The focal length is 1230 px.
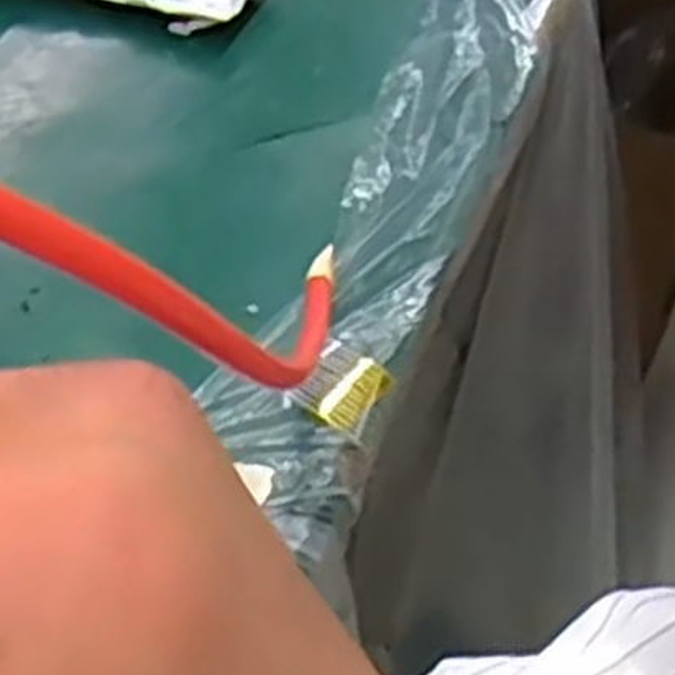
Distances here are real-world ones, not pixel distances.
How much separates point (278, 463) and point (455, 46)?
0.16 meters

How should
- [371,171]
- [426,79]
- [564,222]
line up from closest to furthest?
[371,171]
[426,79]
[564,222]

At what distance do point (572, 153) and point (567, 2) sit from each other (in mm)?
56

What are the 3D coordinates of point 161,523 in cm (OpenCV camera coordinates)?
(-1.5, 1.6, 10.3)

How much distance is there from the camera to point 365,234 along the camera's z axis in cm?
29.7

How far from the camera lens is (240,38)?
1.211 feet

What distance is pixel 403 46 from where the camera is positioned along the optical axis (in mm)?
360

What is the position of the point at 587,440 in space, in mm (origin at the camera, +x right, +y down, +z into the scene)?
(98, 41, 494)

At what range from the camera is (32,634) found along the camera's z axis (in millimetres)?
95

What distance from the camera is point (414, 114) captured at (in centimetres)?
33.4

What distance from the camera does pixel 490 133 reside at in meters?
0.33

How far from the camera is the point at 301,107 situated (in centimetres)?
34.5

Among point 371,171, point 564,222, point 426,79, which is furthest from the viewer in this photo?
point 564,222

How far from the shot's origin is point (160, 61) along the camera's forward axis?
1.194ft

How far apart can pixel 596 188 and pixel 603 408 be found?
88mm

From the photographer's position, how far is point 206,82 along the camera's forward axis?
1.177 ft

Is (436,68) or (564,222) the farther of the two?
(564,222)

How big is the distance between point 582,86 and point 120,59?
159mm

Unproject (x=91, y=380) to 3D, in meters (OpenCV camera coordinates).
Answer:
(-0.026, 0.004, 0.126)

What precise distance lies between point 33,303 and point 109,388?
0.16 meters

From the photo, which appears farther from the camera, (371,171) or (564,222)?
(564,222)

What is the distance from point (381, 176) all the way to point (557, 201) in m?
0.15
